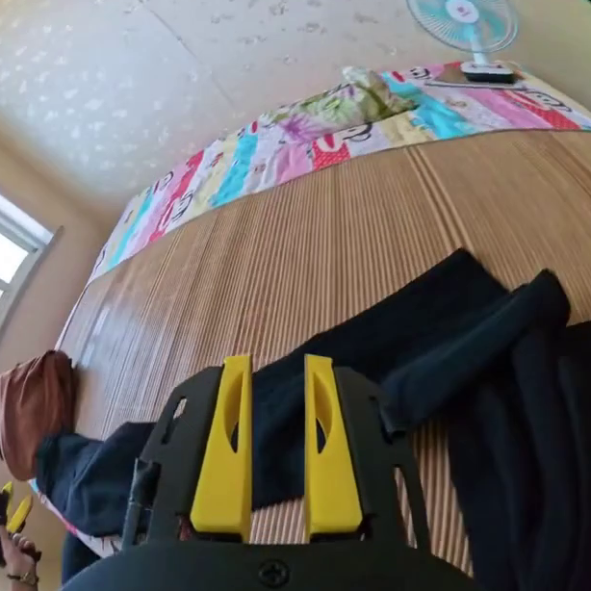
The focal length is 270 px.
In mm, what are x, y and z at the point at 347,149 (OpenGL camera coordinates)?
(136, 376, -655)

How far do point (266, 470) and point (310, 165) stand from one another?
0.690 metres

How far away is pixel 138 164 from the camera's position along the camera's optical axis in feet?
4.459

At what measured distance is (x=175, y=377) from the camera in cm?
43.1

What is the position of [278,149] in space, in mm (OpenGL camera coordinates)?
(-47, 494, -866)

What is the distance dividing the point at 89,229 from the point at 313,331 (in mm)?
1985

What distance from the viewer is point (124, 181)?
1.442 m

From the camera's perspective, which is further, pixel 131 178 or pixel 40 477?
pixel 131 178

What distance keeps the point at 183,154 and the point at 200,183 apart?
0.532 m

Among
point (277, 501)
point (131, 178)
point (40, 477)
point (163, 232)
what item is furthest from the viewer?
point (131, 178)

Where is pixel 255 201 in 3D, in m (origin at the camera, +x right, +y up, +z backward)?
(-0.096, 0.241, -0.676)

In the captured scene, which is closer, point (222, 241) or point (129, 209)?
point (222, 241)

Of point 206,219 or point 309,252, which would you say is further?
point 206,219

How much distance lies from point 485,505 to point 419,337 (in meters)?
0.188

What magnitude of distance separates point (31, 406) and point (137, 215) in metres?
1.060

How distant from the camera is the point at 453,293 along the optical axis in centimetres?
30.5

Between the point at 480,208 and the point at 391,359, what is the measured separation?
297 millimetres

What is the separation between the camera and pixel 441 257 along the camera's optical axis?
349 millimetres

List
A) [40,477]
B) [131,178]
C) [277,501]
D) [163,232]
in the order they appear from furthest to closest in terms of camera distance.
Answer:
[131,178] > [163,232] > [40,477] > [277,501]

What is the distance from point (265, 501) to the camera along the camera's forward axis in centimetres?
23.7

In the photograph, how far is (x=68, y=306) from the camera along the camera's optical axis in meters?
1.366

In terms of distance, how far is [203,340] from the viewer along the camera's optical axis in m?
0.456

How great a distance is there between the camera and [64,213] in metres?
1.443
